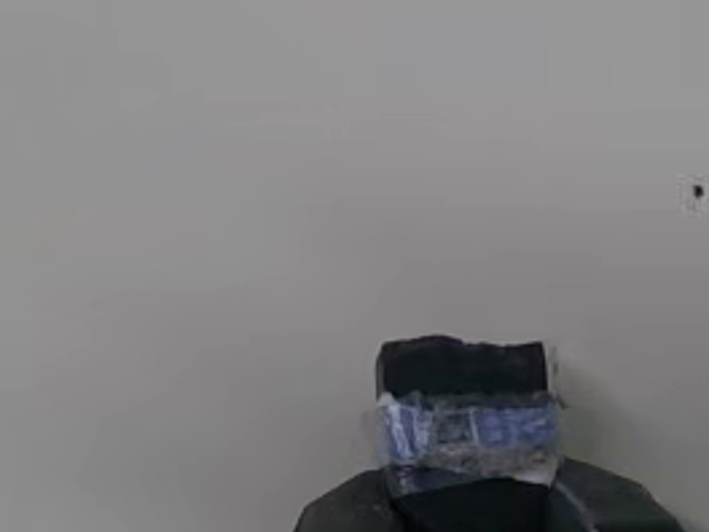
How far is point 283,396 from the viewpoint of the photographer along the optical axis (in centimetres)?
11.4

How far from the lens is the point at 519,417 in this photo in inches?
3.64

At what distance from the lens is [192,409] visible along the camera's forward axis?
0.373 ft

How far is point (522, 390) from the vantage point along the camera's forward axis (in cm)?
9.4

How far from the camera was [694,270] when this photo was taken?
122 mm

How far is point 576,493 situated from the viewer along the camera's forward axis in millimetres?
84

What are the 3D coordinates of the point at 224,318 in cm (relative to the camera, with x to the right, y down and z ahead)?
(-1.4, 0.6, 11.7)

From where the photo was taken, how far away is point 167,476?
0.365 feet

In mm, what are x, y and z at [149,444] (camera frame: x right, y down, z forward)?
(-22, 19, 112)

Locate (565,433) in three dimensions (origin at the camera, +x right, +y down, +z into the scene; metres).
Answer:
(0.023, 0.018, 0.113)

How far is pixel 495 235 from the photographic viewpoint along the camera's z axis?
4.83 inches

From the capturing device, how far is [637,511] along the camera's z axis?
7.9 cm
